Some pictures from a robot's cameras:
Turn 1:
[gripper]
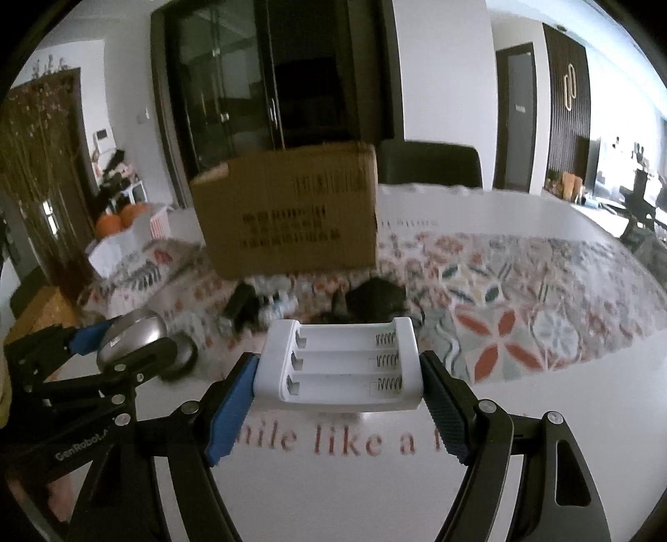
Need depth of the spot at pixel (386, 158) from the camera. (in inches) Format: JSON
{"estimate_in": 31.6}
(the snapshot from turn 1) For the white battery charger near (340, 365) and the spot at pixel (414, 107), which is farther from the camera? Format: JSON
{"estimate": "spot at pixel (414, 107)"}
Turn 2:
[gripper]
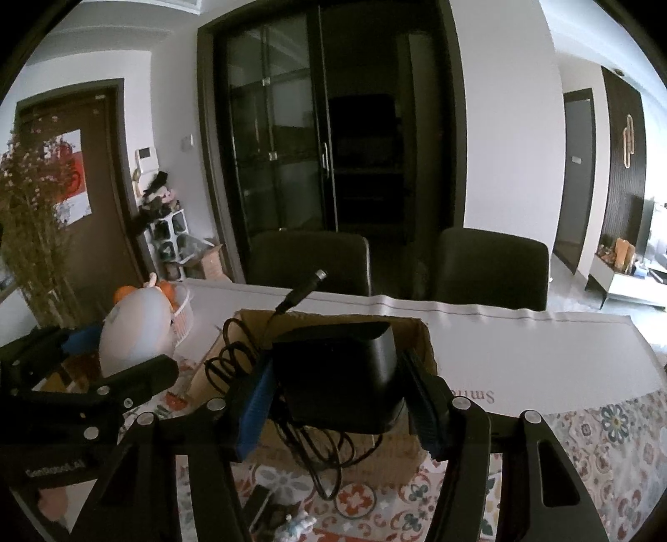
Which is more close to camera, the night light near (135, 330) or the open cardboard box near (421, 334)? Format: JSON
{"estimate": "night light"}
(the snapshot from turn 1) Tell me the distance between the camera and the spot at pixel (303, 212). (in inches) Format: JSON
{"estimate_in": 11.4}
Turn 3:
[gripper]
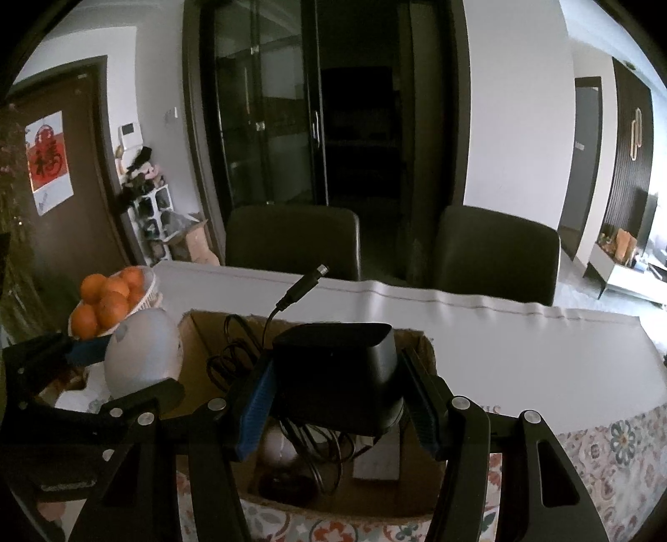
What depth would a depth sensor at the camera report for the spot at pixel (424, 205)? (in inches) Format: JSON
{"estimate_in": 55.2}
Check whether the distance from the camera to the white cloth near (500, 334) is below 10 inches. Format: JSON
{"estimate": false}
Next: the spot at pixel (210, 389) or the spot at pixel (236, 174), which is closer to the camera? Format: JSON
{"estimate": "spot at pixel (210, 389)"}
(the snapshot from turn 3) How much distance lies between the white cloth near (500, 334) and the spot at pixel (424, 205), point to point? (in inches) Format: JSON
{"estimate_in": 46.2}
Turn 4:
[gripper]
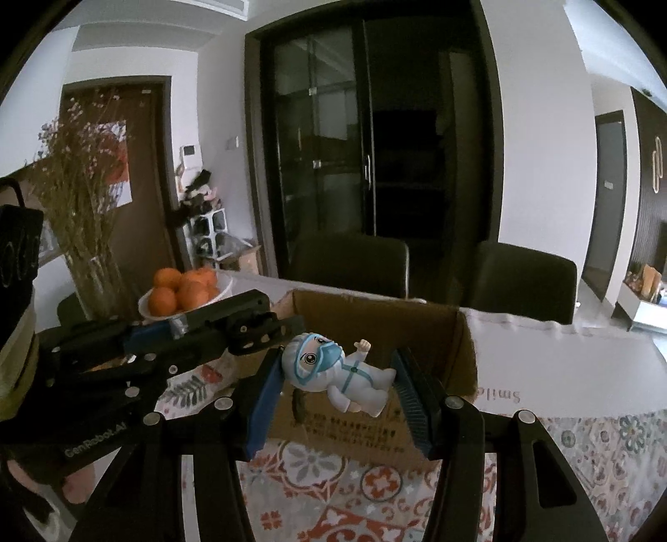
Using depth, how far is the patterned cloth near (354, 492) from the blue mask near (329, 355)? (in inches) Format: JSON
{"estimate_in": 9.5}
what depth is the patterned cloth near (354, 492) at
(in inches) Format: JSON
{"estimate_in": 8.2}
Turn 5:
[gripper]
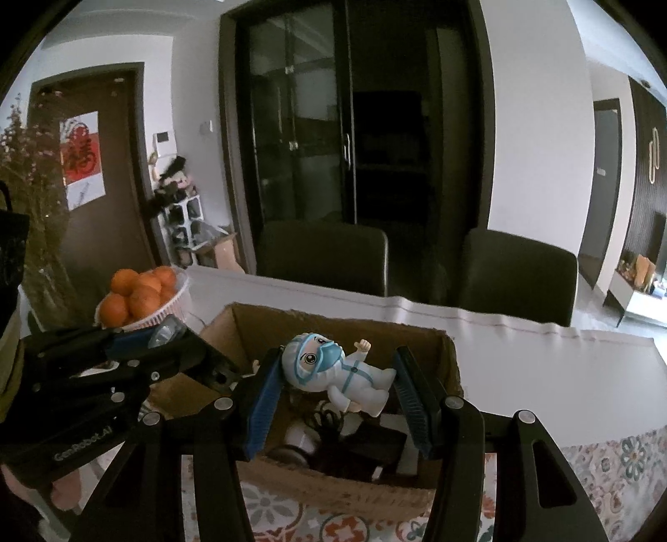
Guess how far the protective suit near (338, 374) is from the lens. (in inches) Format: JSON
{"estimate_in": 3.9}
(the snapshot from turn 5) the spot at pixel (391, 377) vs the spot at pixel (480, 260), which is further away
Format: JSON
{"estimate": "spot at pixel (480, 260)"}
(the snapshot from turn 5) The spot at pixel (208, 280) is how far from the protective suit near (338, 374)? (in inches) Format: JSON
{"estimate_in": 25.5}
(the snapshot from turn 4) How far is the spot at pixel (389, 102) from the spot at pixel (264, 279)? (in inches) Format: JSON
{"estimate_in": 49.2}
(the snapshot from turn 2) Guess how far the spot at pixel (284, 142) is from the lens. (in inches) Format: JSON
{"estimate_in": 54.6}
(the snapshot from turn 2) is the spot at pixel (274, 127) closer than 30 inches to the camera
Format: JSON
{"estimate": false}
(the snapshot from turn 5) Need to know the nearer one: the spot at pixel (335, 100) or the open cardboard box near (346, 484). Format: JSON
{"estimate": "open cardboard box near (346, 484)"}
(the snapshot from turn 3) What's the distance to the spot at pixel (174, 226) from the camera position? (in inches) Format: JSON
{"estimate_in": 58.0}
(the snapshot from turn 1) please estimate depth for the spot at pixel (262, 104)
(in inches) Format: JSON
{"estimate_in": 51.5}
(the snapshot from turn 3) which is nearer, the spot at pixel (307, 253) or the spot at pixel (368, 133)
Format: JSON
{"estimate": "spot at pixel (307, 253)"}
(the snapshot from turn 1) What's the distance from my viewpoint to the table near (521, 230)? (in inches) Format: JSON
{"estimate_in": 16.3}
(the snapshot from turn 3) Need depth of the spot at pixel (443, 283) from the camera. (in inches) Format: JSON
{"estimate_in": 24.7}
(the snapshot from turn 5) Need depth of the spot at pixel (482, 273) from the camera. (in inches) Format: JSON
{"estimate_in": 23.5}
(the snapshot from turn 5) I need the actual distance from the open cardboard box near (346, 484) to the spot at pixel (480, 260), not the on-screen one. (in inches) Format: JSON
{"estimate_in": 25.1}
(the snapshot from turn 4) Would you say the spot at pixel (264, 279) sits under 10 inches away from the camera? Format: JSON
{"estimate": false}
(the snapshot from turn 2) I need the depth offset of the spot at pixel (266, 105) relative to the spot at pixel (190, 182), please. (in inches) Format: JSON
{"estimate_in": -9.9}
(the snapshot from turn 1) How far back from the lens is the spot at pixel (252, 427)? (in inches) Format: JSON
{"estimate_in": 6.9}
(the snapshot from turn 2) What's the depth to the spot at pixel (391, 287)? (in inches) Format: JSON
{"estimate_in": 68.6}
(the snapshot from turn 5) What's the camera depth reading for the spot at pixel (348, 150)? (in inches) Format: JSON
{"estimate_in": 50.7}
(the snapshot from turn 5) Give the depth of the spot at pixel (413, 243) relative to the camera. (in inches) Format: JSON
{"estimate_in": 59.4}
